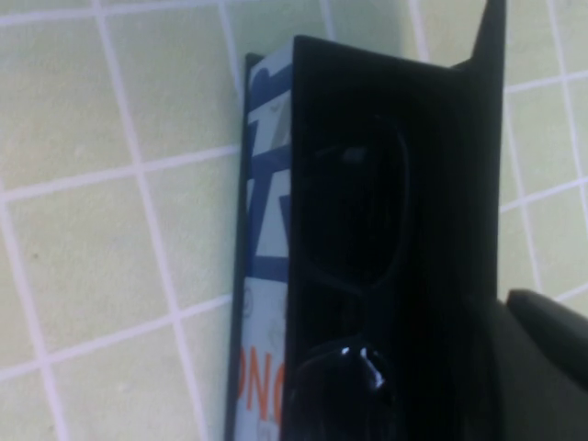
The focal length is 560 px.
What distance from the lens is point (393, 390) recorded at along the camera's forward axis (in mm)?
188

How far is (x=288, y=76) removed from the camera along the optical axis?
0.160 m

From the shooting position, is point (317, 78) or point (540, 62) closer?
point (317, 78)

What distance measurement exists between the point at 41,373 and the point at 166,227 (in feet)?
0.183

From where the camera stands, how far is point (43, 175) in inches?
6.43

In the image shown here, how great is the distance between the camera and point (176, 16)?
0.180 metres

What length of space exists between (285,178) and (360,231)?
0.042 metres

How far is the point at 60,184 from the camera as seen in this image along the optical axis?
0.542ft

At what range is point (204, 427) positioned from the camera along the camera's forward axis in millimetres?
187

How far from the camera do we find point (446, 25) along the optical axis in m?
0.221

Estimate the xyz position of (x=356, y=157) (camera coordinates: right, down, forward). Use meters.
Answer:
(0.022, -0.025, 0.189)

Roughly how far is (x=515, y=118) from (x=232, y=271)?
139 mm

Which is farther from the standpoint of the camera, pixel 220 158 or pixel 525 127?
pixel 525 127

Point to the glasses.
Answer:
[354, 275]

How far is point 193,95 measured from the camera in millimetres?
182

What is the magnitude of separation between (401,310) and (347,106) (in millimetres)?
72

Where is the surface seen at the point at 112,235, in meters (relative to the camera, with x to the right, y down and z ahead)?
(-0.055, 0.001, 0.171)

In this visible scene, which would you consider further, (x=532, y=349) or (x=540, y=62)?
(x=540, y=62)
